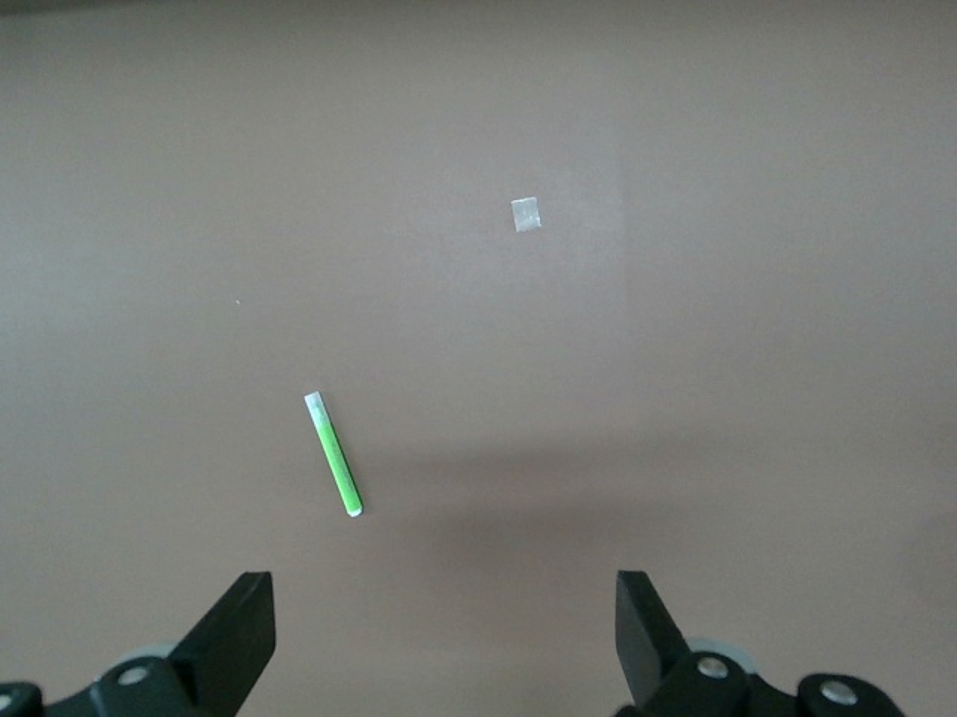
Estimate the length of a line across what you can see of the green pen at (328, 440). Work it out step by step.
True span ≈ 12.8 cm
Edges: (311, 395), (356, 514)
Span in the image = √((356 - 311)² + (514 - 395)²) = 127 px
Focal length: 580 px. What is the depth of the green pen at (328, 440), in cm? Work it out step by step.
Depth = focal length × true span / span in the image = 580 × 12.8 / 127 = 58.5 cm
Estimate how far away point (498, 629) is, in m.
0.59
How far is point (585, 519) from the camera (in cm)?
56.9
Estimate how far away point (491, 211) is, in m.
0.55
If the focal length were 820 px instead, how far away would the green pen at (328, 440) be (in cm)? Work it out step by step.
Depth = focal length × true span / span in the image = 820 × 12.8 / 127 = 82.6 cm
